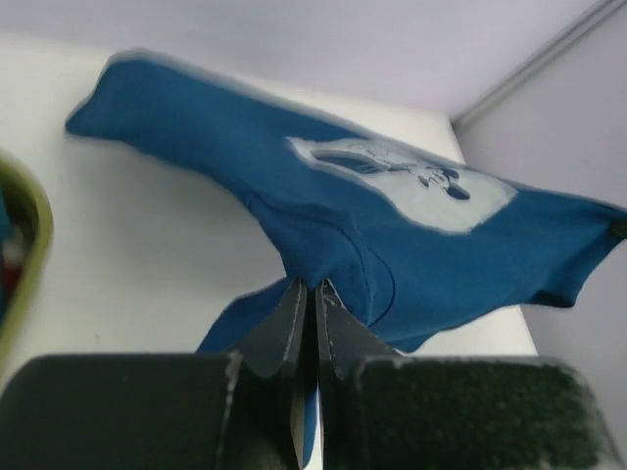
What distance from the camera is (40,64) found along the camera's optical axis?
0.492 metres

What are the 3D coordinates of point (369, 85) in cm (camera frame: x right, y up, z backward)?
(11.9, 33.1, -81.0)

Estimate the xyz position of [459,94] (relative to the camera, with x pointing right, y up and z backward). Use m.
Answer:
(0.350, 0.354, -0.914)

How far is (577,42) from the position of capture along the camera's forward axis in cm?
76.4

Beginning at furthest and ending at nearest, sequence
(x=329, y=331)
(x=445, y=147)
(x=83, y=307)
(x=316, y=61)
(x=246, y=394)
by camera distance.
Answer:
(x=445, y=147) → (x=316, y=61) → (x=83, y=307) → (x=329, y=331) → (x=246, y=394)

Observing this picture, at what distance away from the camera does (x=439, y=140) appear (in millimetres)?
878

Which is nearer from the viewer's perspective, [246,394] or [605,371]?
[246,394]

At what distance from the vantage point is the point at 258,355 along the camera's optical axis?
0.251 feet

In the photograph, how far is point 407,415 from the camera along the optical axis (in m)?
0.031

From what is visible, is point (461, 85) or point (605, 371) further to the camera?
point (461, 85)

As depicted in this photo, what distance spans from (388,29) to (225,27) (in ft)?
0.936

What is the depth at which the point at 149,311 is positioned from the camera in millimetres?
460

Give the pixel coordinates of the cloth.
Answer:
(392, 225)

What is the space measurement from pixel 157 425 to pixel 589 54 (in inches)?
38.86

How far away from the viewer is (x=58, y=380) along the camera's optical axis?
33 mm

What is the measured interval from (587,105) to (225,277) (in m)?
0.775

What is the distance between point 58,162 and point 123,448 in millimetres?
538

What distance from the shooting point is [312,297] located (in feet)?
0.401
